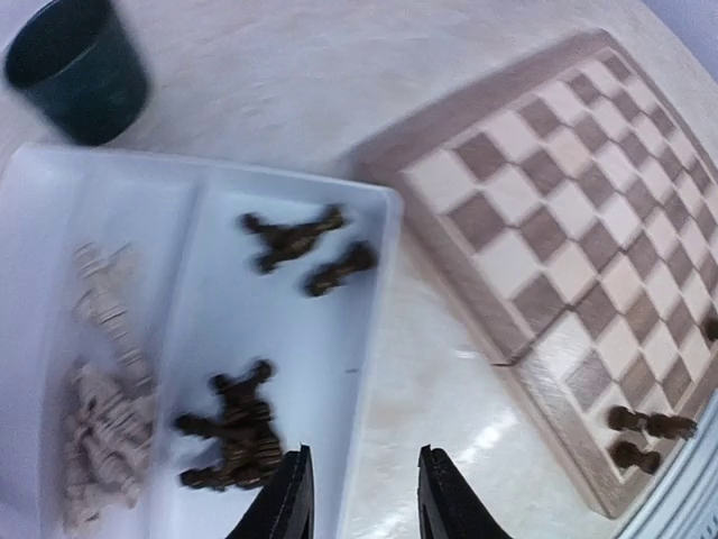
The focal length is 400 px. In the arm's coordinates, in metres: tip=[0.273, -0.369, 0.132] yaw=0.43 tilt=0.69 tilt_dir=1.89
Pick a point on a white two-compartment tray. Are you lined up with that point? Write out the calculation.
White two-compartment tray: at (208, 314)
Going straight down, the gripper lands at: (344, 410)
Gap right in the image ~ -0.078 m
Gap up in the image ~ 0.053 m
Image right, in the arm's axes = (cos(yaw), sin(yaw)) = (cos(0.43), sin(0.43)) = (0.909, 0.417)
Image up, in the arm's axes = (-sin(yaw), cos(yaw)) = (-0.417, 0.909)
Move = gap right * image right + gap up * image up = -0.078 * (0.909, 0.417) + 0.053 * (-0.417, 0.909) = (-0.093, 0.016) m
New position = tip + move = (0.273, -0.369) + (-0.093, 0.016) = (0.180, -0.353) m
Length of the move = sqrt((-0.093)**2 + 0.016**2) = 0.094 m
Lined up (within 0.02 m)? 0.094 >= 0.02, so no
